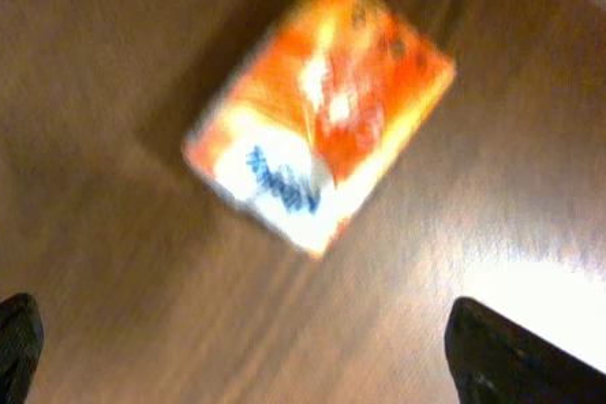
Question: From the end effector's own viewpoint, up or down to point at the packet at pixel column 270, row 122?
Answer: up

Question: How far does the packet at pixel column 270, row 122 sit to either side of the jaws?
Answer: 9 mm to the right

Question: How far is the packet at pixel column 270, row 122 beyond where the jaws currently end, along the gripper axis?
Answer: ~62 mm

